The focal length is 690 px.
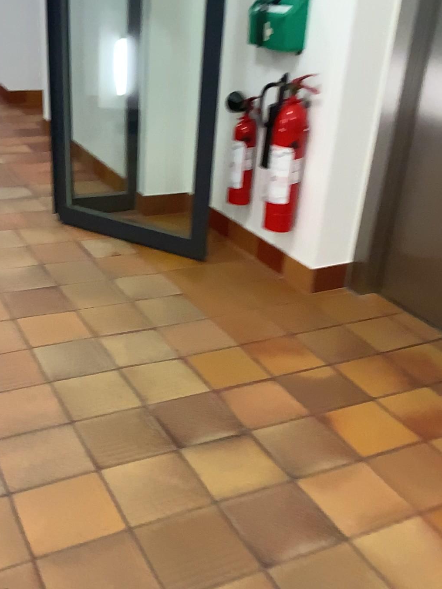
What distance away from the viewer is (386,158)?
9.80 feet

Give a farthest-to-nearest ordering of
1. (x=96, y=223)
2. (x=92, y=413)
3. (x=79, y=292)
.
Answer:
1. (x=96, y=223)
2. (x=79, y=292)
3. (x=92, y=413)

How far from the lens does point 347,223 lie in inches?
122

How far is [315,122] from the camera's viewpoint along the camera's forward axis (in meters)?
3.01

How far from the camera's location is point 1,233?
11.6 ft

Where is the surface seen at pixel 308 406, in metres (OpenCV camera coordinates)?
(0.29, 0.38, 2.34)

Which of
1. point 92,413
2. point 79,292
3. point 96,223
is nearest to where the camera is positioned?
point 92,413

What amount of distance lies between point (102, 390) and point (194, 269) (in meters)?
1.11

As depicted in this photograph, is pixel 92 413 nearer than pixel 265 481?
No

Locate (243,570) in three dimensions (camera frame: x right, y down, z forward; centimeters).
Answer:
(5, 67, 167)

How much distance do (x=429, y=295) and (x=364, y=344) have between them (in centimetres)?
44

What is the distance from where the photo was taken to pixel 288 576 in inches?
65.4

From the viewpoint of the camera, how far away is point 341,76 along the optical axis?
112 inches

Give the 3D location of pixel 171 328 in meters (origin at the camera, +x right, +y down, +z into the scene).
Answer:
(-0.20, 0.13, 2.76)

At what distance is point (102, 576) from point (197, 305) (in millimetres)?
1503

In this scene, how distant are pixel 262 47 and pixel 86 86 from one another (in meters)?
1.85

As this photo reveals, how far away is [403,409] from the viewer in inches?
93.0

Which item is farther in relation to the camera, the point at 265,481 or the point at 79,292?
the point at 79,292

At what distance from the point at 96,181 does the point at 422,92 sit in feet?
6.86

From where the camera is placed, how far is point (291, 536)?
1.78 metres

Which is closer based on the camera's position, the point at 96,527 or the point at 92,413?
the point at 96,527

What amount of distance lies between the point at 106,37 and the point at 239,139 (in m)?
1.47

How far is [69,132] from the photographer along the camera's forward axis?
15.6ft
